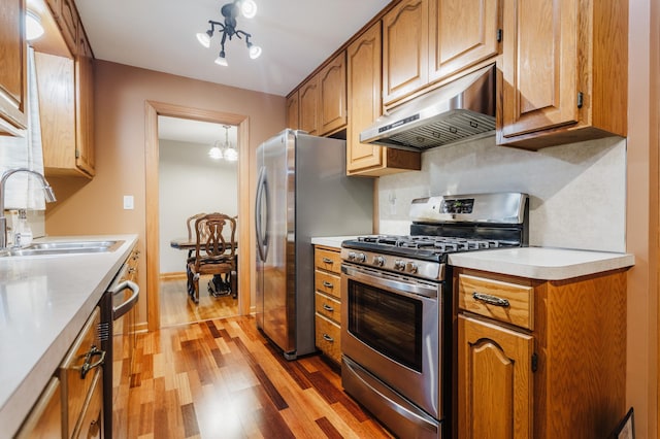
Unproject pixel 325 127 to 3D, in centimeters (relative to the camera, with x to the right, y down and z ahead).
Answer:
(-4, -80, 279)

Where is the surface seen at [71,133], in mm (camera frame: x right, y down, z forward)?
(-1733, -578, 2148)

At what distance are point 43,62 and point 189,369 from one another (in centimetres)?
223

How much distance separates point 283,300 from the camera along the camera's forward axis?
8.02ft

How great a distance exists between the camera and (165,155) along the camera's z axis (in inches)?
212

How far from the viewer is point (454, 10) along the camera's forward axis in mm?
1628

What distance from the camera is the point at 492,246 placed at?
151 cm

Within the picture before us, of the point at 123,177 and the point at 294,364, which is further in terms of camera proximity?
the point at 123,177

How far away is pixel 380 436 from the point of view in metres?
1.54

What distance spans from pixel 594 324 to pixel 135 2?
2.94 meters

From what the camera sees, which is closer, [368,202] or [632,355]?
[632,355]

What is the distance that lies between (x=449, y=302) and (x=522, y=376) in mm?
347

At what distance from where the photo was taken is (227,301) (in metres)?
3.92

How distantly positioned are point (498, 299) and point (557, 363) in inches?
10.0

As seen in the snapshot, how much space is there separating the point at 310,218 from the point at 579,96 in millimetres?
1685

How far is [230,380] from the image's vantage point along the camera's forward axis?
6.70 feet

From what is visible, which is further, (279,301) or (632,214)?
(279,301)

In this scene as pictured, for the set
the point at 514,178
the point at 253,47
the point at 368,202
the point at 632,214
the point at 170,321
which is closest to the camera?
the point at 632,214

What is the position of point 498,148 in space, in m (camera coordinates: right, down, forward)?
(0.94, -0.39, 1.79)

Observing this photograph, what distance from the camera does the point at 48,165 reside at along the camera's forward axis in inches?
82.9

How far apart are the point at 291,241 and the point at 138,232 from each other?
155cm

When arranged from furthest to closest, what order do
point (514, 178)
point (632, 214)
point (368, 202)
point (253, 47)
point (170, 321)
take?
point (170, 321), point (368, 202), point (253, 47), point (514, 178), point (632, 214)

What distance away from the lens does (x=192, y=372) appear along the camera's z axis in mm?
2154
